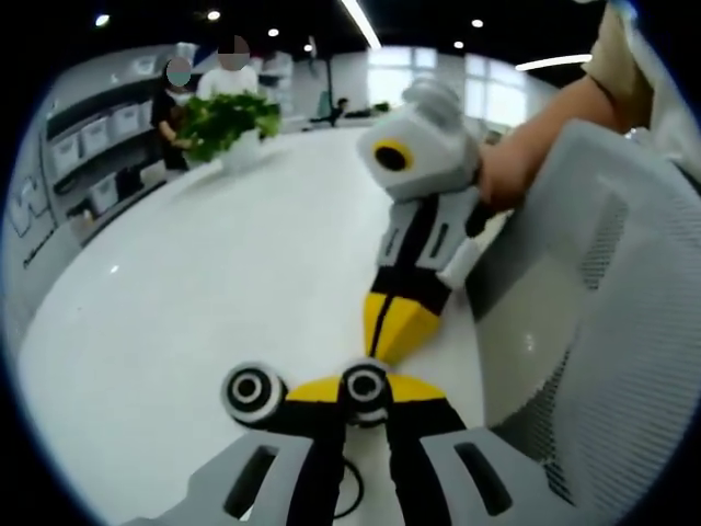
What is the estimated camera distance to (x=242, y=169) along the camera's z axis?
653 mm

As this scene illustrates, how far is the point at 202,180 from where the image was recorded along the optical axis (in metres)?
0.651

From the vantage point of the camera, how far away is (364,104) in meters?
3.759

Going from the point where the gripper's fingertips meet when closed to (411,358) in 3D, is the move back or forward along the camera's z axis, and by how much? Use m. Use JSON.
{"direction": "forward", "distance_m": 0.037}

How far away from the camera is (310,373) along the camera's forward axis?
14.7cm

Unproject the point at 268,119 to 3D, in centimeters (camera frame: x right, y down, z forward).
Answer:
(-28.2, -46.5, 58.3)

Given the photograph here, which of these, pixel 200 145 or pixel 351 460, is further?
pixel 200 145

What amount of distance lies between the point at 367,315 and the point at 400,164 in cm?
10.5

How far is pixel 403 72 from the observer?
3290 mm

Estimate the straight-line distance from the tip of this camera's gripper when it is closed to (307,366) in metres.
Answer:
0.055

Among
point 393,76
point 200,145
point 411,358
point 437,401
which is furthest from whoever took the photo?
point 393,76

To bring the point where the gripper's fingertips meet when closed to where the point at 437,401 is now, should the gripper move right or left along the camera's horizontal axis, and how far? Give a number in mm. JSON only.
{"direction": "right", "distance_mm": 27}

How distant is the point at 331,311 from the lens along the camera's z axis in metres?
0.190

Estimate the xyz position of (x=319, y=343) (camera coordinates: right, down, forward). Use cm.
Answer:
(-3.0, 5.6, 16.6)

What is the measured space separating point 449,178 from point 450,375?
0.435 ft

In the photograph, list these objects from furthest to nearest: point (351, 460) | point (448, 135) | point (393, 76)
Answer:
point (393, 76)
point (448, 135)
point (351, 460)

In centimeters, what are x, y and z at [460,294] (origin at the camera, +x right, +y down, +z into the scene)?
(9.3, 2.3, 19.8)

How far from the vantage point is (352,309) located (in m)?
0.192

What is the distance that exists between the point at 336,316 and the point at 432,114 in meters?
0.166

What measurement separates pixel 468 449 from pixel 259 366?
0.128 m

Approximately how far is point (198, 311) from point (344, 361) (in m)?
0.156

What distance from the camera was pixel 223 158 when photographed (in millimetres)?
605

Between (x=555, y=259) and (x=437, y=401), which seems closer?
(x=437, y=401)

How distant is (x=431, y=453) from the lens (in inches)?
1.86

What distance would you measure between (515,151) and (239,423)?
306mm

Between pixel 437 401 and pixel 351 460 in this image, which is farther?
pixel 351 460

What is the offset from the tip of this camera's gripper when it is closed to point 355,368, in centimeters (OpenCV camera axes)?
(-0.6, 0.0, 1.1)
